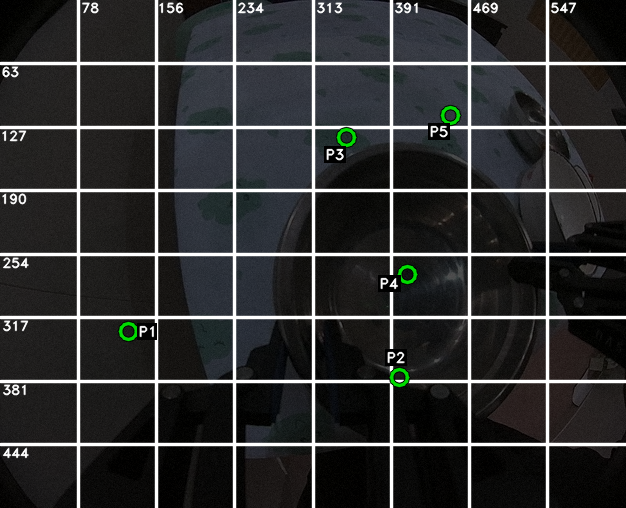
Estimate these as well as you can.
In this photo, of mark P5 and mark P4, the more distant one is mark P5.
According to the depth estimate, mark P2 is 151 mm from the camera.
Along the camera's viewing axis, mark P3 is 219 mm out.
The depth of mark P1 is 356 mm.
